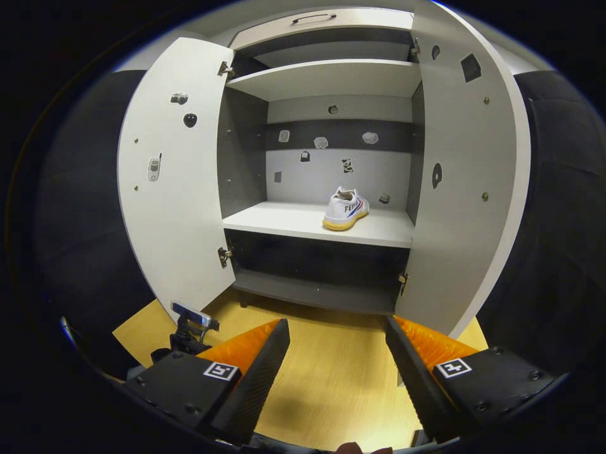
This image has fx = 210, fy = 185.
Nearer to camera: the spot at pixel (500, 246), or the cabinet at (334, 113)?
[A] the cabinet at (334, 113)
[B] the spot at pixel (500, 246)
B
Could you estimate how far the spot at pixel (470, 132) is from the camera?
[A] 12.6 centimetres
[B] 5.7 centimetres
A
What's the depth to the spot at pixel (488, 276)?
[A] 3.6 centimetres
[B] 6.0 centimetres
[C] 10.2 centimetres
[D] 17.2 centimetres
C
